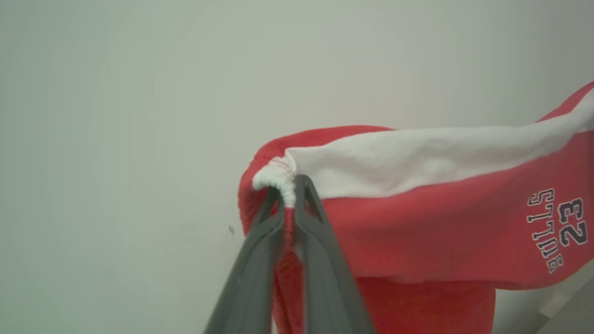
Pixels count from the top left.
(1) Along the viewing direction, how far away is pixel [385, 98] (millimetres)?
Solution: ~324 millimetres
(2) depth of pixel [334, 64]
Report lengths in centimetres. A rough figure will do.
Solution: ~29 centimetres
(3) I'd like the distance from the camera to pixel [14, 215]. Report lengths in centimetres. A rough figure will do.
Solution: ~19 centimetres
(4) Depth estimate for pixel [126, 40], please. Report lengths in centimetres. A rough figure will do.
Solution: ~21 centimetres
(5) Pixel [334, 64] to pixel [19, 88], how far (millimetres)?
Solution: ~281 millimetres
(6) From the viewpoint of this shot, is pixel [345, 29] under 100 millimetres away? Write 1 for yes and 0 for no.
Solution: 0
